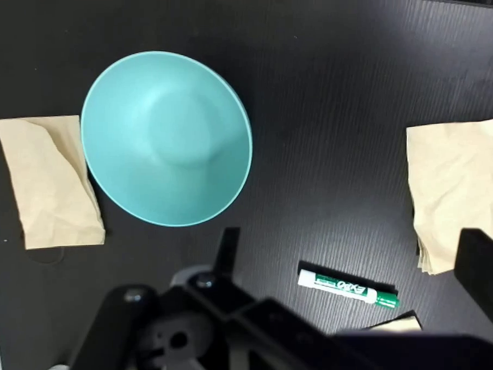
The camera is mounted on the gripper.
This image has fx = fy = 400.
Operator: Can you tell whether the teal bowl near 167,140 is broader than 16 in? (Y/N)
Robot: N
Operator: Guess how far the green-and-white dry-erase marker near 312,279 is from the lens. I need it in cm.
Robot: Close to 47.6 cm.
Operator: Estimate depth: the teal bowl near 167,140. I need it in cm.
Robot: I'd say 46.1 cm.
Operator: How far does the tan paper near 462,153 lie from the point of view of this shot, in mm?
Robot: 412 mm or so.
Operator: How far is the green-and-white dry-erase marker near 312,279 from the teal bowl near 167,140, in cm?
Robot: Best guess: 23.5 cm.
